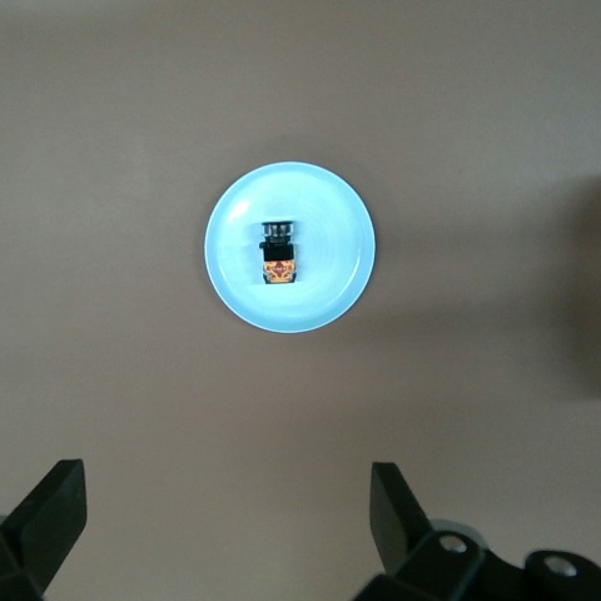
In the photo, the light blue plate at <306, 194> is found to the right of the gripper.
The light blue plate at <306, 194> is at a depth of 530 millimetres.
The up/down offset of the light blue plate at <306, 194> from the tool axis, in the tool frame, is 151 millimetres up.
